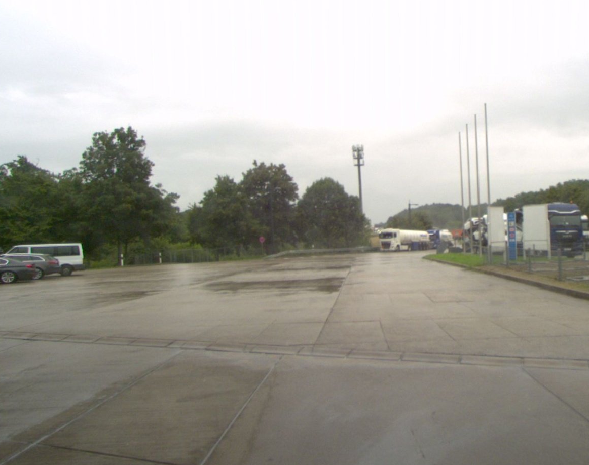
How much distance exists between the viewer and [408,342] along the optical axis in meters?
7.21

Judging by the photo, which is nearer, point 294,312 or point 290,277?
point 294,312

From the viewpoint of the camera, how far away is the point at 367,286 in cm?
1636

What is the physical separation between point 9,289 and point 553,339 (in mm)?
22775

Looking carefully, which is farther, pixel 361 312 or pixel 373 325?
pixel 361 312

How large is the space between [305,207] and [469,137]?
32507 mm

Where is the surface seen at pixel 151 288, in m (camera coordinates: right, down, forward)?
(-5.42, 2.26, 19.37)

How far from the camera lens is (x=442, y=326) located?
27.2 ft

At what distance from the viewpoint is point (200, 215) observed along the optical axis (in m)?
60.5

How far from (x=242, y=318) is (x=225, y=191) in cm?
4810

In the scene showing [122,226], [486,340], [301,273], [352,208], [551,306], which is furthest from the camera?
[352,208]

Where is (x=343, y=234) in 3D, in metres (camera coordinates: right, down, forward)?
(7.68, 0.32, 68.66)

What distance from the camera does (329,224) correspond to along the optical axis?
64168 millimetres

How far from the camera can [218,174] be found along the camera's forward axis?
58.6 meters

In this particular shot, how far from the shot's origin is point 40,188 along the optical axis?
142 ft

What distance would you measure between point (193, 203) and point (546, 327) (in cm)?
5706

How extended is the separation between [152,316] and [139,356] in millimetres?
4100

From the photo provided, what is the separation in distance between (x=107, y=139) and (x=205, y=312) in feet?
130

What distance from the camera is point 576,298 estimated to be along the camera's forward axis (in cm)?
1033

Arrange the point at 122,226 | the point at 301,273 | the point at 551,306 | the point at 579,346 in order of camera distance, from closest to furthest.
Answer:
the point at 579,346, the point at 551,306, the point at 301,273, the point at 122,226

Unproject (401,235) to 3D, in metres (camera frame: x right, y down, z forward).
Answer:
(16.82, 0.47, 69.68)

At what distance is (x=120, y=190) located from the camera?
44104 millimetres

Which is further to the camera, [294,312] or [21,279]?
[21,279]
